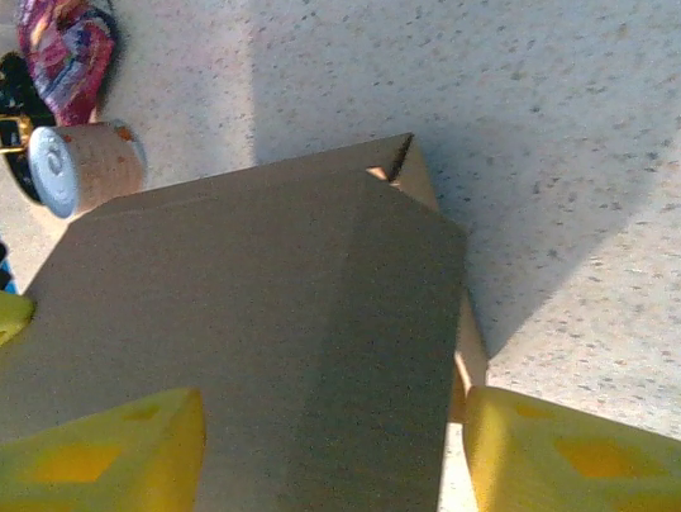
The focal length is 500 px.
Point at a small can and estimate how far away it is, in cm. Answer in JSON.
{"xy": [84, 167], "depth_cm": 37.9}
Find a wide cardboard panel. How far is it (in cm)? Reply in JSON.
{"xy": [261, 325], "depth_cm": 14.8}
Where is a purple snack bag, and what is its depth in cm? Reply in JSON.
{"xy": [62, 33], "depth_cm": 37.7}
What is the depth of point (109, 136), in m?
0.402
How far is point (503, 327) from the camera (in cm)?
25.8
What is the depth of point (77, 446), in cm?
7.2
